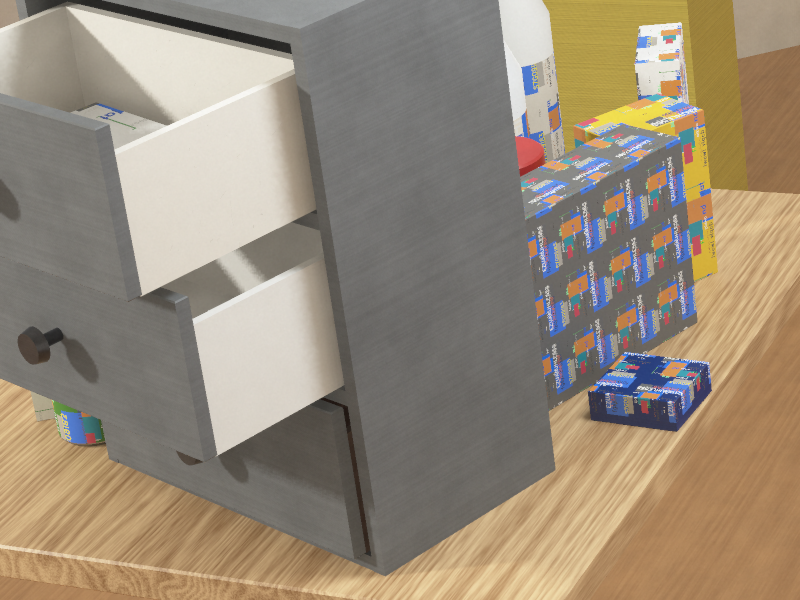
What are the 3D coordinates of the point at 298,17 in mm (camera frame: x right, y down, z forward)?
(-68, -190, 1763)

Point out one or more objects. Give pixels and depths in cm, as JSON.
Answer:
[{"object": "box", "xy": [608, 254], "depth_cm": 212.5}]

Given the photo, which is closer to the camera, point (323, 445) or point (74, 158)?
point (74, 158)

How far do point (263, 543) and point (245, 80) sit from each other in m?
0.367

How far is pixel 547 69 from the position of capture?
2431 mm

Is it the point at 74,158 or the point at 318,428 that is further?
the point at 318,428

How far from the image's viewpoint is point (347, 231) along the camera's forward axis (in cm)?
181.3

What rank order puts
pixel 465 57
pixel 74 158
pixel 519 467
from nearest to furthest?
pixel 74 158 < pixel 465 57 < pixel 519 467

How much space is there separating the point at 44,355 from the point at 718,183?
246.3cm

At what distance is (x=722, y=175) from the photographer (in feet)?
13.750

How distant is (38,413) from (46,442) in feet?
0.138

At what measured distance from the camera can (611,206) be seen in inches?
83.24

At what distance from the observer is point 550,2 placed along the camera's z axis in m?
4.091

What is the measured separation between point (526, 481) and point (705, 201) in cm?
39.1

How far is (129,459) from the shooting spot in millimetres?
2098

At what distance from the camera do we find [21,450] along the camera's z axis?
2179mm

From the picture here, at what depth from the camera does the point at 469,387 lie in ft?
6.358

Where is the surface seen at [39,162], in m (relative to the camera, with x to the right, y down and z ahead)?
(-0.238, -0.091, 1.724)
